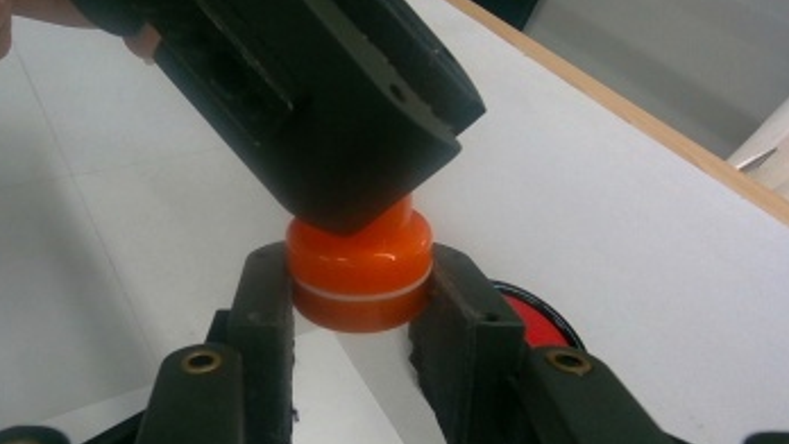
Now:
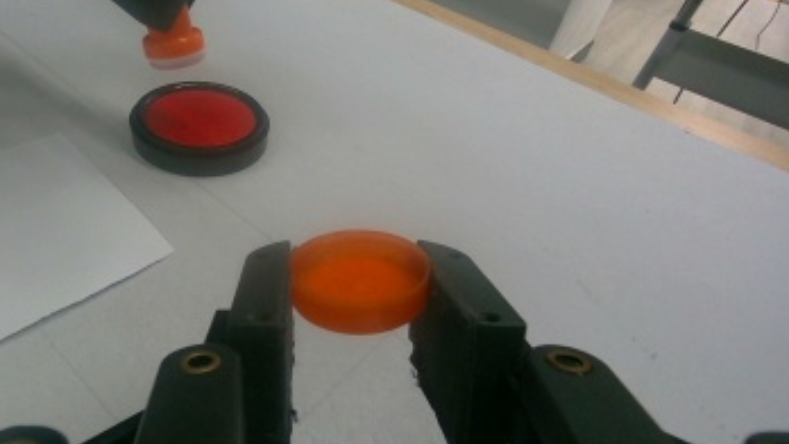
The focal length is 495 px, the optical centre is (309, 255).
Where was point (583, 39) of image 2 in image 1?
[764, 148]
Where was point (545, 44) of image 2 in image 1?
[725, 151]
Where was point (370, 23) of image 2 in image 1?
[654, 185]
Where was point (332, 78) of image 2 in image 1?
[631, 277]
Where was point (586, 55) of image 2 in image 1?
[760, 164]
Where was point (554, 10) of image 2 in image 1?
[749, 116]
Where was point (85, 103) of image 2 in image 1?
hidden
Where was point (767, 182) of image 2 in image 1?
out of view
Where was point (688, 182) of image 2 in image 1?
out of view
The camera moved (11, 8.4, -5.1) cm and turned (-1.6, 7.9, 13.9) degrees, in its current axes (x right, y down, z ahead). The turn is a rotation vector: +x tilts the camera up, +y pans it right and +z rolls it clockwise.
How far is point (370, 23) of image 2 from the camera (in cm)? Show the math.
Same point in image 1: (654, 185)
Lens distortion: small
Corrected for the turn = (654, 185) rotated by (1.6, -7.9, -13.9) degrees = (538, 110)
Disparity in x = 538 - 370 = 168 px
Pixels from centre = 538 - 309 = 229 px
Depth = (focal length * move right - pixels from centre * move ahead) / disparity = (495 * 11 - 229 * (-5.1)) / 168 = (5445 - (-1167.9)) / 168 = 6612.9 / 168 = 39.4 cm
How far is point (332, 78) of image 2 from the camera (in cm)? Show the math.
Same point in image 1: (631, 277)
Lens distortion: small
Corrected for the turn = (631, 277) rotated by (1.6, -7.9, -13.9) degrees = (537, 198)
Disparity in x = 537 - 332 = 205 px
Pixels from centre = 537 - 309 = 228 px
Depth = (focal length * move right - pixels from centre * move ahead) / disparity = (495 * 11 - 228 * (-5.1)) / 205 = (5445 - (-1162.8)) / 205 = 6607.8 / 205 = 32.2 cm
